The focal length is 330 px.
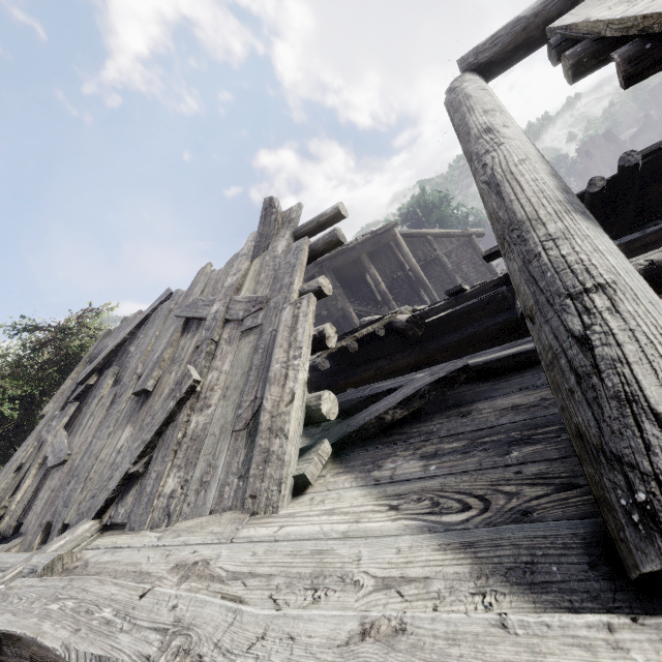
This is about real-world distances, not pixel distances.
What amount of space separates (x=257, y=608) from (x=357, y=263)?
20.2 meters

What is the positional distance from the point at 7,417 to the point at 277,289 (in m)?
12.3

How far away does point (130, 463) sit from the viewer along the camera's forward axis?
351 centimetres

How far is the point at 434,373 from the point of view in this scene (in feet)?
8.36

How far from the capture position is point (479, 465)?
1686 mm

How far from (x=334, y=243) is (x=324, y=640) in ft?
12.1

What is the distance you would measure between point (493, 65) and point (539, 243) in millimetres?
3914

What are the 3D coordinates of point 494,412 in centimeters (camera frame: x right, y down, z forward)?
(106, 53, 214)

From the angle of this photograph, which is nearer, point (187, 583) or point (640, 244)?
point (187, 583)

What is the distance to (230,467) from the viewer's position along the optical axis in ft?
8.91

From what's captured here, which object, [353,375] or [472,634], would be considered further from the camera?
[353,375]

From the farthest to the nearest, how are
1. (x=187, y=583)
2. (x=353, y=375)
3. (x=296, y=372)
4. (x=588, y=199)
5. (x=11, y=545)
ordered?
(x=353, y=375) > (x=588, y=199) > (x=11, y=545) > (x=296, y=372) > (x=187, y=583)

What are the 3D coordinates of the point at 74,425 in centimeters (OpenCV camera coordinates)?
(-447, 165, 578)

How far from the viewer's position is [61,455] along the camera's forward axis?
5027mm

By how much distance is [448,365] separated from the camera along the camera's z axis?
2.54 metres

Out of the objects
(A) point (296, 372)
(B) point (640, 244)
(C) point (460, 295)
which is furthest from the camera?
(C) point (460, 295)

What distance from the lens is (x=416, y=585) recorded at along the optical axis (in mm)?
1174

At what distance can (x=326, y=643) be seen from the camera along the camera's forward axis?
3.47 feet

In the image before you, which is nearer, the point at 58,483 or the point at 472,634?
the point at 472,634

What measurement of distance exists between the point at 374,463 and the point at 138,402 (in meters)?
3.88

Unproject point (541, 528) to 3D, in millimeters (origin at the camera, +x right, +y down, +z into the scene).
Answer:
(740, 693, 1164)

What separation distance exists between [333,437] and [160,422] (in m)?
1.99

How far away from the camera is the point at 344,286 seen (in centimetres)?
2075
